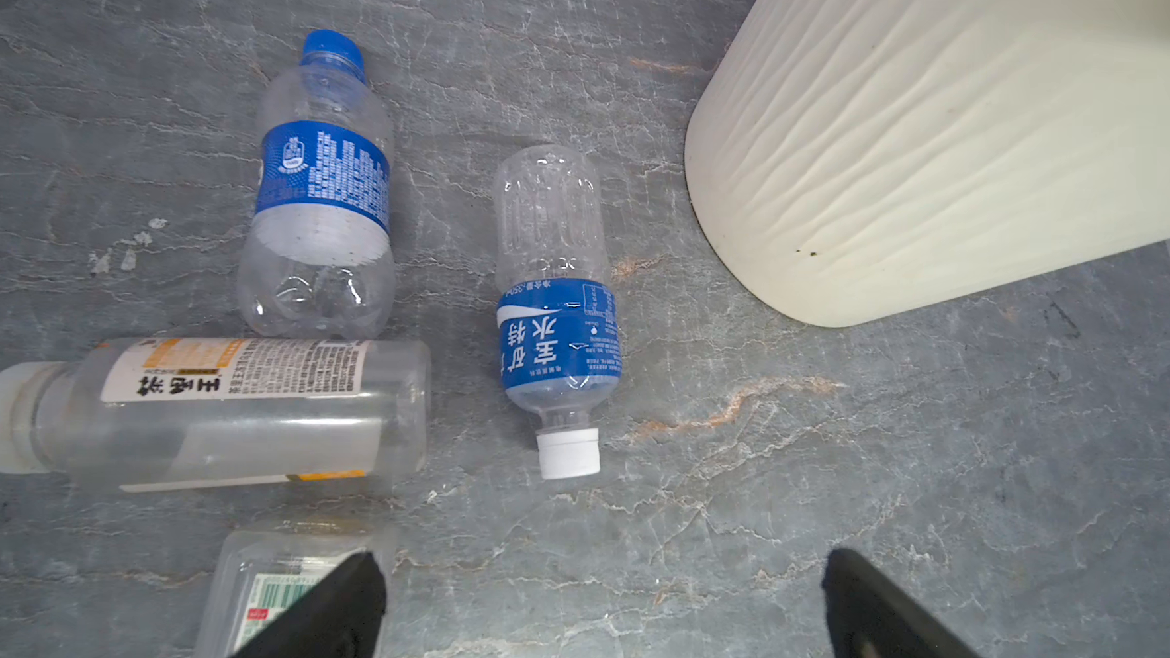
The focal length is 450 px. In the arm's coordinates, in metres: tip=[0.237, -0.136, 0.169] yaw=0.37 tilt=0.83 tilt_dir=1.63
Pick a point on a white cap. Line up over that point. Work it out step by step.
White cap: at (569, 449)
Spot straight below the gripper: (492, 524)
Offset right in the picture ~ 0.028 m
Offset up in the picture ~ 0.034 m
Picture right, in the arm's axes = (cos(yaw), sin(yaw)) = (cos(0.37), sin(0.37)) = (0.932, 0.362)
Picture up, in the arm's axes = (-sin(yaw), cos(yaw)) = (-0.362, 0.932)
Move = offset right * picture right + offset up * picture up = 0.028 * (0.932, 0.362) + 0.034 * (-0.362, 0.932) = (0.014, 0.042) m
New position = tip + move = (0.237, -0.136) + (0.014, 0.042) = (0.251, -0.094) m
Length of the move = sqrt(0.014**2 + 0.042**2) = 0.044 m
Lined up before moving (within 0.02 m)? 0.044 >= 0.02, so no
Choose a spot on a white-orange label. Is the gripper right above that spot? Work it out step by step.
White-orange label: at (168, 369)
Spot straight below the gripper: (492, 524)
Offset right in the picture ~ -0.131 m
Offset up in the picture ~ 0.058 m
Picture right, in the arm's axes = (cos(yaw), sin(yaw)) = (cos(0.37), sin(0.37)) = (0.932, 0.362)
Picture up, in the arm's axes = (-sin(yaw), cos(yaw)) = (-0.362, 0.932)
Move = offset right * picture right + offset up * picture up = -0.131 * (0.932, 0.362) + 0.058 * (-0.362, 0.932) = (-0.143, 0.007) m
New position = tip + move = (0.237, -0.136) + (-0.143, 0.007) = (0.094, -0.129) m
Length of the move = sqrt((-0.143)**2 + 0.007**2) = 0.143 m
Lined up (within 0.02 m)? 0.143 >= 0.02, so no
